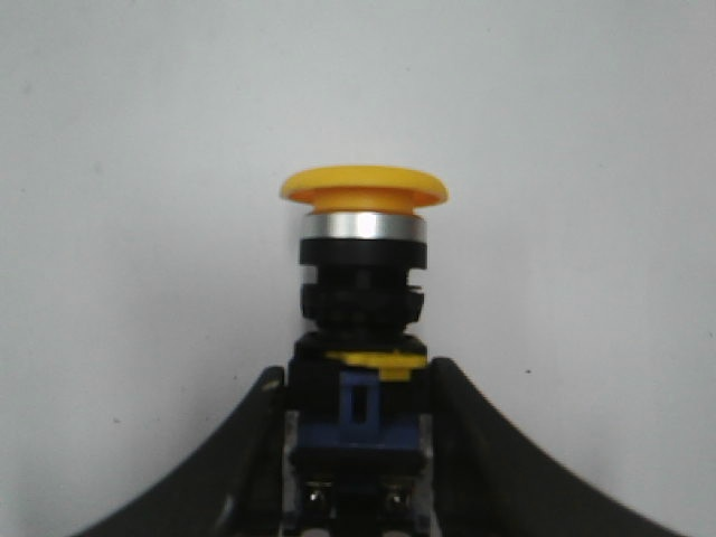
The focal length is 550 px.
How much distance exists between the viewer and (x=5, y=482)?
0.142 meters

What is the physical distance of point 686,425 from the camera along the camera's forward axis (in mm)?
165

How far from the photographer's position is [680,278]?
163 millimetres

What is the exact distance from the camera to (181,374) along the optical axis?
0.484 ft

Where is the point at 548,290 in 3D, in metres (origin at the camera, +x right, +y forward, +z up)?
(0.054, 0.159, -0.010)

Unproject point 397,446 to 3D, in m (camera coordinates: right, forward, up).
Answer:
(0.005, 0.081, -0.028)

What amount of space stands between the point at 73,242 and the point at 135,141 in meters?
0.031

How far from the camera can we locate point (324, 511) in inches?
2.58

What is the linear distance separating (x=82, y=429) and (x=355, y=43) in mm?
126

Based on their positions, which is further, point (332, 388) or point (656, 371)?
point (656, 371)

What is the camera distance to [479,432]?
85mm

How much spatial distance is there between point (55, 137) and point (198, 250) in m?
0.046

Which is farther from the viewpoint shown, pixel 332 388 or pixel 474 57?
pixel 474 57

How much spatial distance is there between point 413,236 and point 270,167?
59 millimetres

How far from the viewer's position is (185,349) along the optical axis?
0.484 feet

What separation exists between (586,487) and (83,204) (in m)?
0.132

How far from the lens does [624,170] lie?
0.525 feet

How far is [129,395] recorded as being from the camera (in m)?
0.146

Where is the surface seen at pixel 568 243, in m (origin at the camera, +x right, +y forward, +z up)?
(0.060, 0.159, 0.004)
